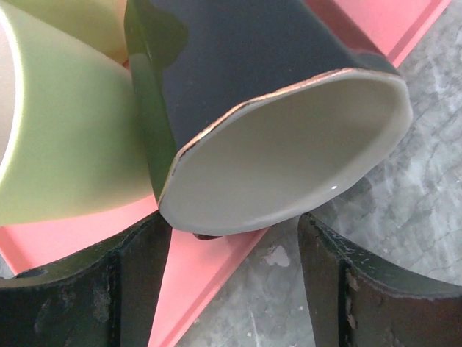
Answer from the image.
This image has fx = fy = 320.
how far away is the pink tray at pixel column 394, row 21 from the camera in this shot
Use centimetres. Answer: 15 centimeters
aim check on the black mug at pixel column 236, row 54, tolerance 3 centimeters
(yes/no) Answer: No
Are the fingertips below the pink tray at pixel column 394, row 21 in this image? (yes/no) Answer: Yes
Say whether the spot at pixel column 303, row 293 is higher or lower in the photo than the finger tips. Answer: Lower
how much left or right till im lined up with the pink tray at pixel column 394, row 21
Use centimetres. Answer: Right: 7 centimeters
